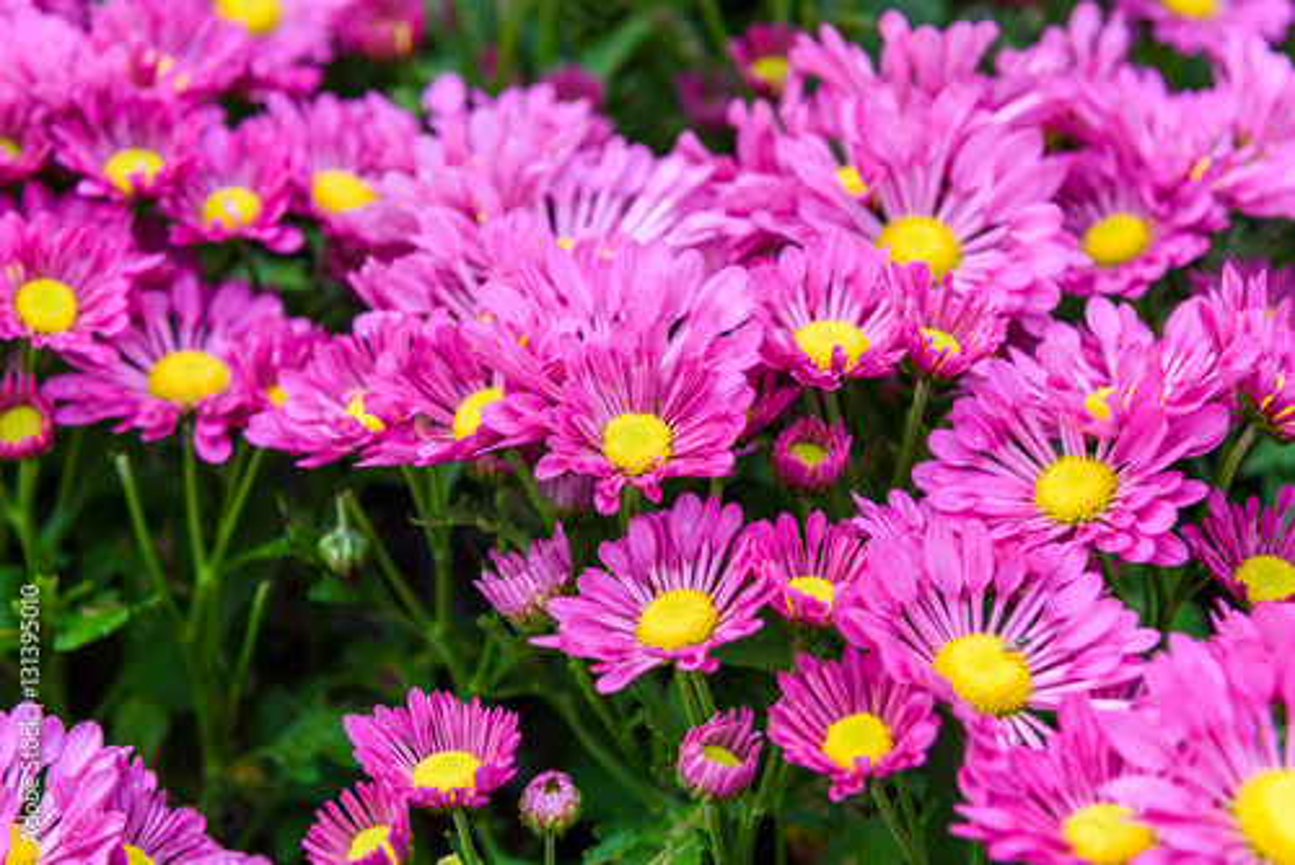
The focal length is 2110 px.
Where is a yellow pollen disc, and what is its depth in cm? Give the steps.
Pixel: (985, 674)
Edges: (944, 648), (1029, 697)
Span in pixels = sqrt((1029 - 944)^2 + (697 - 648)^2) = 98 px
True span: about 1.6 cm
Depth = focal length * true span / span in pixels = 2110 * 1.6 / 98 = 34.4 cm
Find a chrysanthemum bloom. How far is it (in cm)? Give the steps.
Pixel: (993, 622)
Edges: (843, 594), (1140, 659)
Span in pixels = sqrt((1140 - 843)^2 + (659 - 594)^2) = 304 px
True span: about 5.1 cm
Depth = focal length * true span / span in pixels = 2110 * 5.1 / 304 = 35.4 cm
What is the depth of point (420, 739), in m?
0.36
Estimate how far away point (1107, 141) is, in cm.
46.6
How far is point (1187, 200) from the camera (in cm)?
45.2
